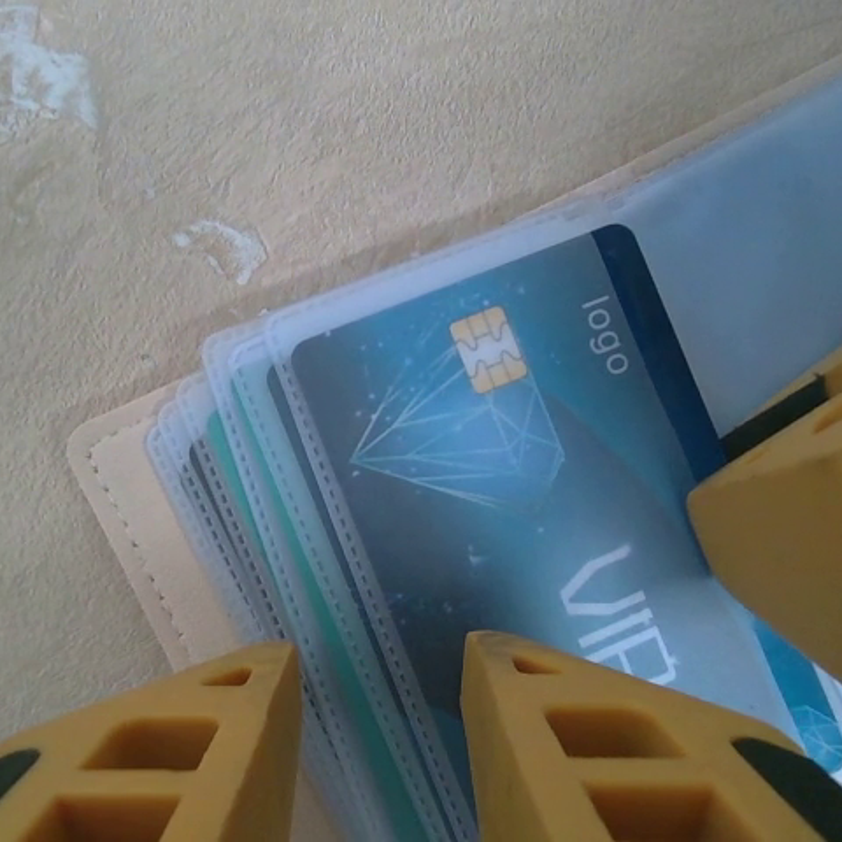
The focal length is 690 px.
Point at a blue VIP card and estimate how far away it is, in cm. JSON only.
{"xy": [513, 425], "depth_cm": 9.8}
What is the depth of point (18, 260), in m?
0.11
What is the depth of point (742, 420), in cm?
10.9
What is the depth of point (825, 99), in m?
0.12
